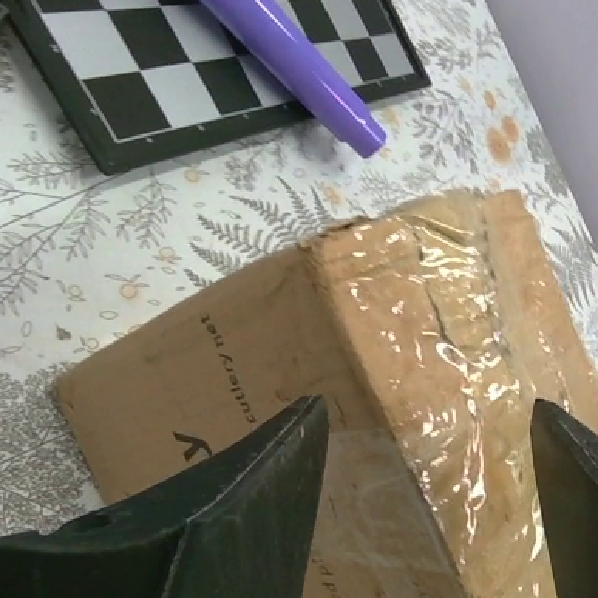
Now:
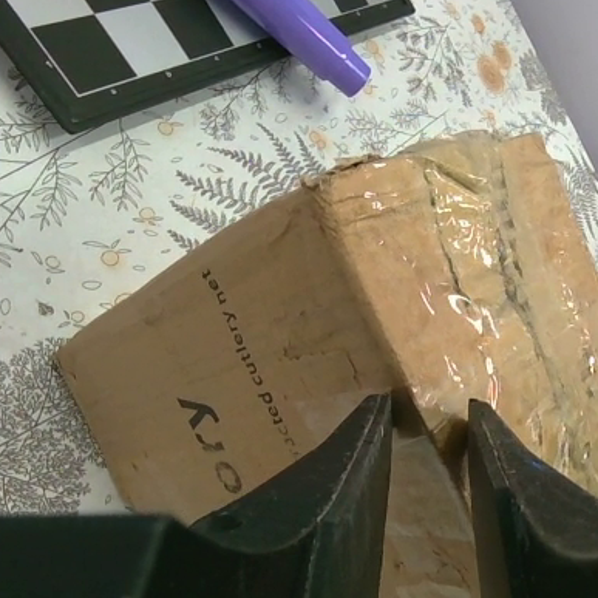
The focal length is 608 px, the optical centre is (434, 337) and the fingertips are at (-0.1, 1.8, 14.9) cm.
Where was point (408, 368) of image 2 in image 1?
[391, 413]
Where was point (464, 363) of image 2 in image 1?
[446, 406]
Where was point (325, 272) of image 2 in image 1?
[315, 324]
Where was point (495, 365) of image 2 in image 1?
[478, 407]
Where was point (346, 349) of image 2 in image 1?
[334, 394]
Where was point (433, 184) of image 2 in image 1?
[422, 240]
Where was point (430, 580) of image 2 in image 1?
out of view
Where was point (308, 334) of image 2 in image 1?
[298, 379]
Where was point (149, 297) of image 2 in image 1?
[150, 336]
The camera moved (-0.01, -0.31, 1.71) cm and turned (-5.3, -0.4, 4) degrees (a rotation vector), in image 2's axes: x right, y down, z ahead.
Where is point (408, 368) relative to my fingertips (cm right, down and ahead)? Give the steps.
Match in image 1: (391, 413)
Lens distortion: small
With the camera's turn undone = (391, 413) rotated by (5.3, 0.4, -4) degrees = (399, 359)
Disparity in x = 399 - 408 = -9 px, too small to triangulate
Estimated depth ≈ 14.6 cm
Right of the camera = (x - centre x) * depth / focal length = (408 - 434) * 14.6 / 608 = -0.6 cm
Down from the camera = (y - centre y) * depth / focal length = (368 - 337) * 14.6 / 608 = 0.7 cm
Offset = (right, down, depth) - fingertips = (-0.6, 0.7, 14.6) - (-0.1, 1.8, 14.9) = (-0.5, -1.1, -0.3) cm
Would closing now pinch that exact spot? maybe
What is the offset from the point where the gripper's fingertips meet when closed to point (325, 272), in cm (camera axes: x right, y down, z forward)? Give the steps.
Match in image 1: (315, 324)
Lens distortion: small
With the camera's turn undone = (315, 324) rotated by (5.3, 0.4, -4) degrees = (316, 276)
Disparity in x = 316 - 325 = -9 px, too small to triangulate
Estimated depth ≈ 14.8 cm
Right of the camera = (x - centre x) * depth / focal length = (325 - 434) * 14.8 / 608 = -2.7 cm
Down from the camera = (y - centre y) * depth / focal length = (272 - 337) * 14.8 / 608 = -1.6 cm
Offset = (right, down, depth) - fingertips = (-2.7, -1.6, 14.8) - (-0.1, 1.8, 14.9) = (-2.6, -3.4, -0.1) cm
Would closing now pinch that exact spot? no
